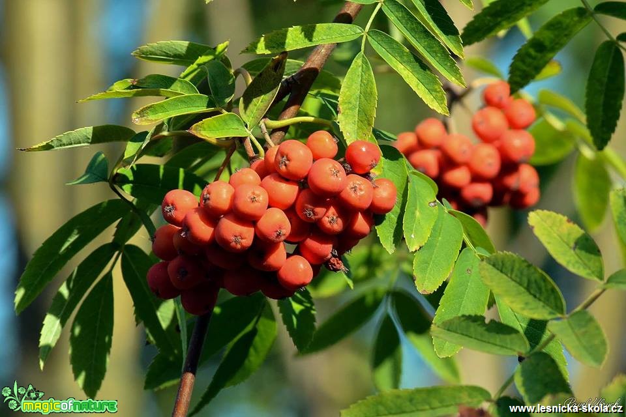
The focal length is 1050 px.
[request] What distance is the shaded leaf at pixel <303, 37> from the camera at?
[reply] Close to 26.4 cm.
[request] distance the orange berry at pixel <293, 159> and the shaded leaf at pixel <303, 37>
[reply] Looks like 3.6 cm.
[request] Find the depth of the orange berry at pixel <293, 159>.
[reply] 24.7 cm, roughly.
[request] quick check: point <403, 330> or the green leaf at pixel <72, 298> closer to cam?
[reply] The green leaf at pixel <72, 298> is nearer.
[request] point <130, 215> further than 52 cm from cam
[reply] no
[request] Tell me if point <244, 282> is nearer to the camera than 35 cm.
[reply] yes
